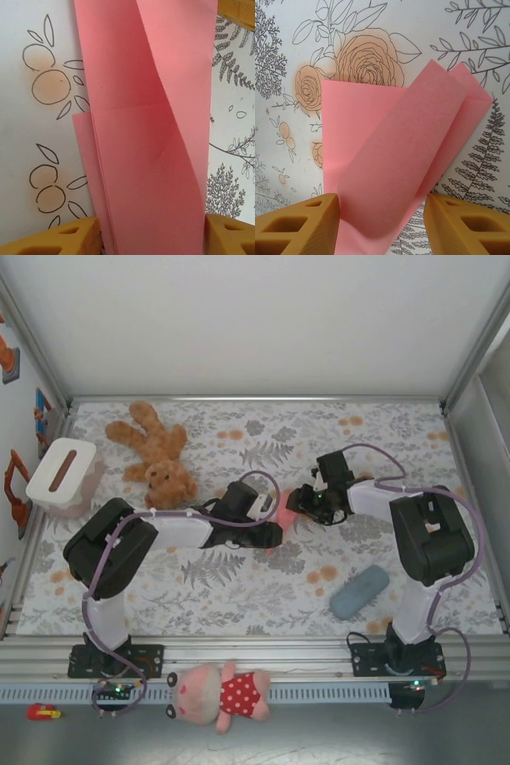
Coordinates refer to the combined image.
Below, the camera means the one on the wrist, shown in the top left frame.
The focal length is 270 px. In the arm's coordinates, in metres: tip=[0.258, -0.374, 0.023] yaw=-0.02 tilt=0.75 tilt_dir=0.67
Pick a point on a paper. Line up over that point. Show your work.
Paper: pixel (148, 136)
Where the gripper would land: (150, 228)
Gap right in the image: about -0.002 m
Gap up in the image: about 0.033 m
Image right, in the arm's axes = (cos(yaw), sin(yaw)) = (cos(-0.02), sin(-0.02)) = (1.000, -0.020)
Image up, in the arm's axes = (-sin(yaw), cos(yaw)) = (0.020, 1.000)
Move = gap right * image right + gap up * image up = -0.002 * (1.000, -0.020) + 0.033 * (0.020, 1.000) = (-0.001, 0.033) m
Goal = tip + move = (0.258, -0.374) + (-0.001, 0.033) = (0.257, -0.341) m
Distance to move = sqrt((-0.001)^2 + 0.033^2) = 0.033 m
Lined up already (within 0.02 m)? 0.033 >= 0.02, so no
